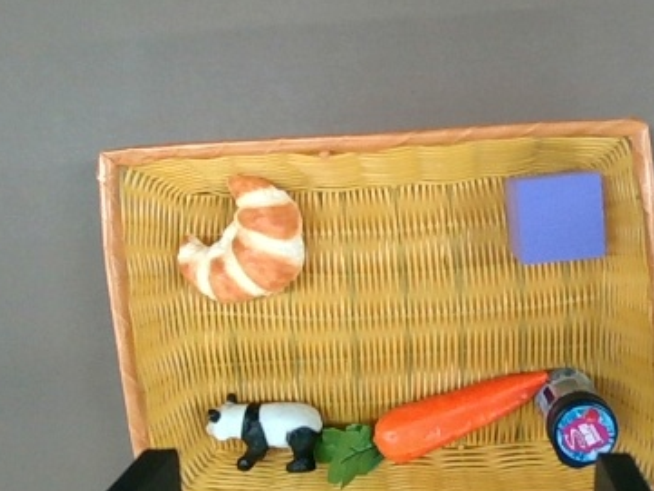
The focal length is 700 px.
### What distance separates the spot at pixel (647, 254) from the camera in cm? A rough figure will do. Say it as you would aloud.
Forty-eight centimetres

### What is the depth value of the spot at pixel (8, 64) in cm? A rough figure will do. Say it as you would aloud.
Fifty-nine centimetres

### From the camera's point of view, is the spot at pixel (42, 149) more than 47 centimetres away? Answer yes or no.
Yes

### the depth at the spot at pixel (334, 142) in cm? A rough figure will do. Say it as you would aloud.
Fifty centimetres

